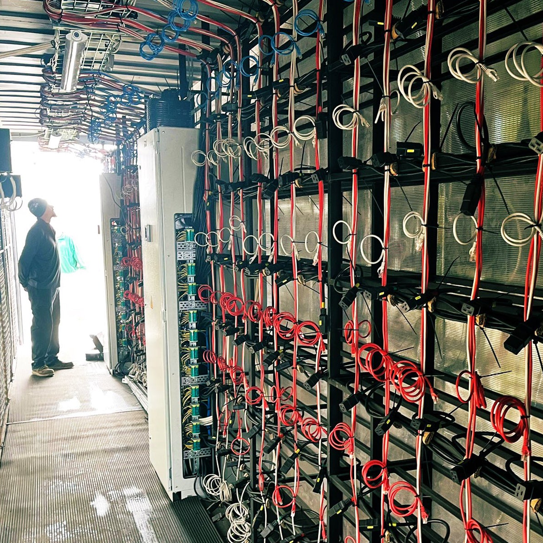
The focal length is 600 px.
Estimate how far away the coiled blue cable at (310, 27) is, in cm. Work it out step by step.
Endpoints: (293, 28), (323, 28)
Real size ≈ 11.2 cm
Apparent size = 323 - 293 = 30 px
Depth = focal length * real size / apparent size = 600 * 11.2 / 30 = 224.0 cm
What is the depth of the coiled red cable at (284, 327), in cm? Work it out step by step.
Endpoints: (284, 311), (284, 339)
Real size ≈ 13.3 cm
Apparent size = 339 - 311 = 28 px
Depth = focal length * real size / apparent size = 600 * 13.3 / 28 = 285.0 cm
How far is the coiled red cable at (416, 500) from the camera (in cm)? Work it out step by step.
Endpoints: (402, 480), (402, 517)
Real size ≈ 11.9 cm
Apparent size = 517 - 480 = 37 px
Depth = focal length * real size / apparent size = 600 * 11.9 / 37 = 193.0 cm
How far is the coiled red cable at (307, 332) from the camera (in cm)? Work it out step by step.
Endpoints: (293, 333), (322, 333)
Real size ≈ 12.7 cm
Apparent size = 322 - 293 = 29 px
Depth = focal length * real size / apparent size = 600 * 12.7 / 29 = 262.8 cm
